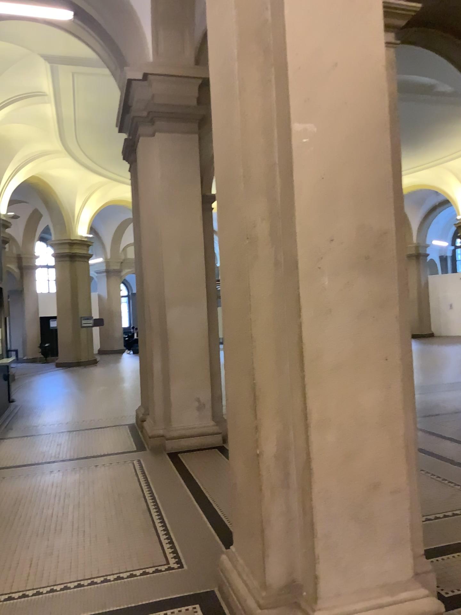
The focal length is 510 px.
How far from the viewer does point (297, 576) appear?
2.39 meters

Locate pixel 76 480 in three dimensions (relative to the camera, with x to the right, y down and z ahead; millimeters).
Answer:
(-1499, 1764, 4996)

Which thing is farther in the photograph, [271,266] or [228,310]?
[228,310]

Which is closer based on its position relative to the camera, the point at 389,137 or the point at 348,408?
the point at 348,408

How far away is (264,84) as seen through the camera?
2.53 meters

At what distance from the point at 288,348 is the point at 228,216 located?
75cm

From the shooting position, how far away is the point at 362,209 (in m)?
2.47

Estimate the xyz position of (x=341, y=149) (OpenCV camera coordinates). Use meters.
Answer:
(0.54, -0.73, 2.45)

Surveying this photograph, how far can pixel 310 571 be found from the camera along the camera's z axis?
7.68ft

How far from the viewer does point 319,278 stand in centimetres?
240

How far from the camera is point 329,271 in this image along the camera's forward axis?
2.41 m

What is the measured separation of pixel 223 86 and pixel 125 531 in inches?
126

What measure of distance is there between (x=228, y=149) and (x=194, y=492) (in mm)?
3273

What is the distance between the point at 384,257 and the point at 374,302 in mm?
231

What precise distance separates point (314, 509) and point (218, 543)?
164 centimetres

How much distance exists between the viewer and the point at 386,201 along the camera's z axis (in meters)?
2.52

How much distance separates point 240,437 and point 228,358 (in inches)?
16.9

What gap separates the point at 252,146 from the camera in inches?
99.6

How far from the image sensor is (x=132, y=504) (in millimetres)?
4375

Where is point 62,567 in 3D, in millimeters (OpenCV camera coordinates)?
(-1097, 1747, 3340)

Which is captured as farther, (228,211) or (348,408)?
(228,211)
